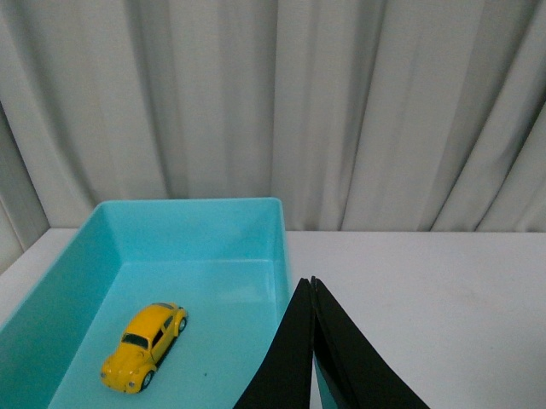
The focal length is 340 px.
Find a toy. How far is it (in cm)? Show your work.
Pixel: (128, 371)
Endpoints: (122, 333), (161, 357)
Apparent size = √((161 − 122)² + (357 − 333)²) = 46 px
Physical size ≈ 4.7 cm
Distance from the camera = focal length × physical size / apparent size = 340 × 4.7 / 46 = 34.7 cm
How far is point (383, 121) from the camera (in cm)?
45.1
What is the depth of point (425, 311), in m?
0.434
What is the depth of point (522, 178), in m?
0.498
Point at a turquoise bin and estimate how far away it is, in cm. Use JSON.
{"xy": [207, 256], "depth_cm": 49.4}
